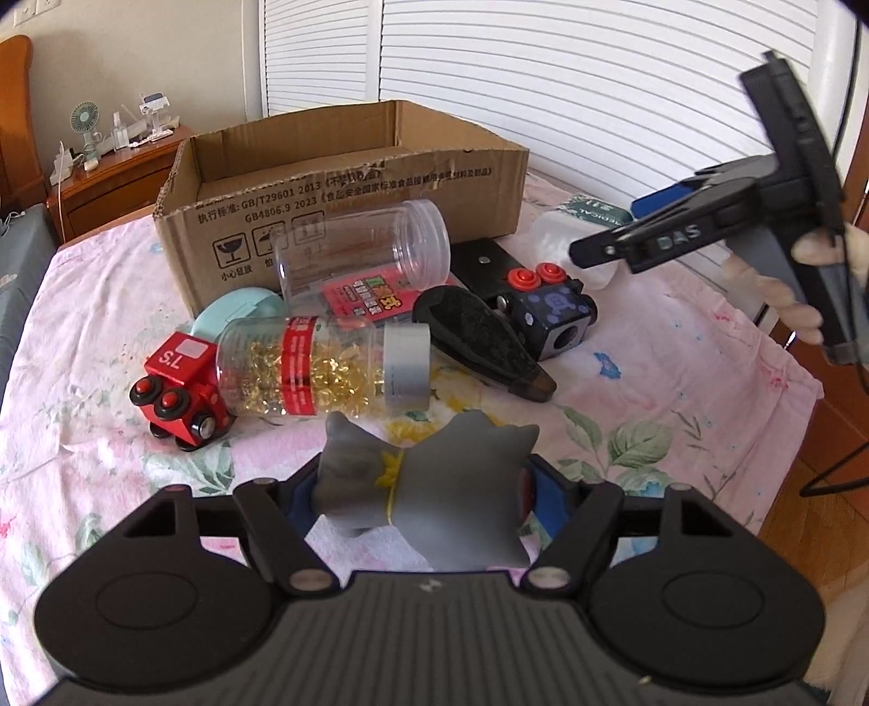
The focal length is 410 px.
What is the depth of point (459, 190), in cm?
25.7
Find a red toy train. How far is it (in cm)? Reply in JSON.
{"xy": [176, 395], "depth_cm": 15.2}
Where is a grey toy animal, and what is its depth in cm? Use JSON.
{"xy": [448, 491], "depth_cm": 12.0}
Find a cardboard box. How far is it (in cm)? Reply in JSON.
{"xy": [239, 182], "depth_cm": 36.2}
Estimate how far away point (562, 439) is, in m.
0.184
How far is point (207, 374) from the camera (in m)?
0.172
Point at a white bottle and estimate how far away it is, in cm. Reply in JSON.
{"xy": [119, 133], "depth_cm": 79.3}
